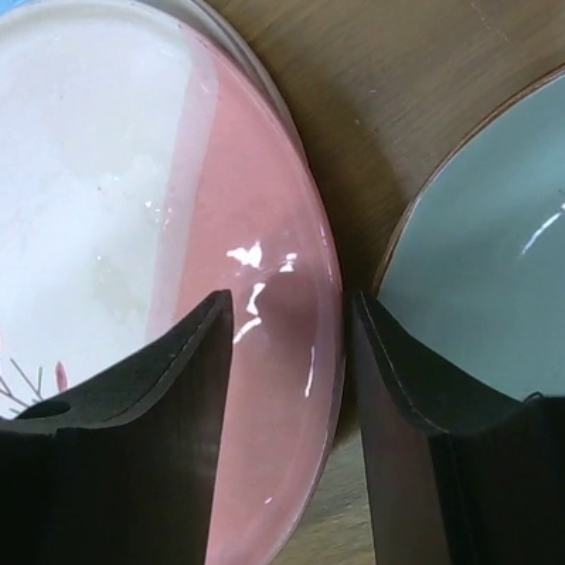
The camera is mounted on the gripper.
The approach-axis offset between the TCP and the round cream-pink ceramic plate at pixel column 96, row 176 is 6.2 cm.
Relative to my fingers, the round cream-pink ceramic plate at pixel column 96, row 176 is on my left.
